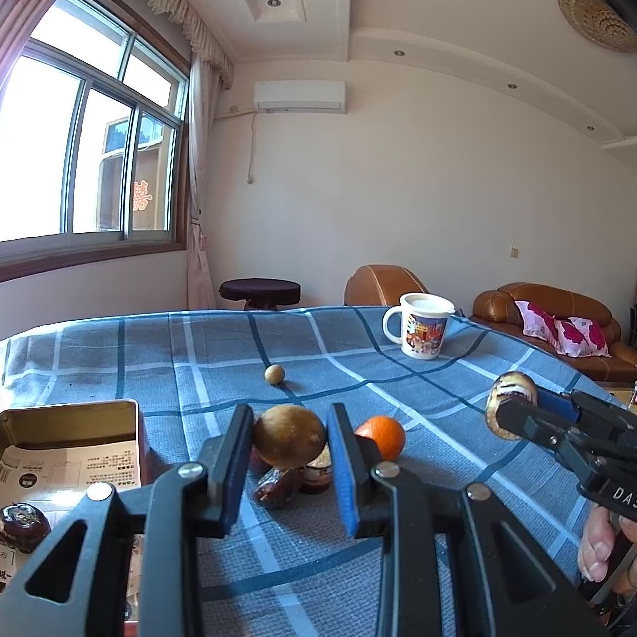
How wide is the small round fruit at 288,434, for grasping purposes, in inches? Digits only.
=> 1.1
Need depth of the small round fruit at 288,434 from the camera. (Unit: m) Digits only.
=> 0.108
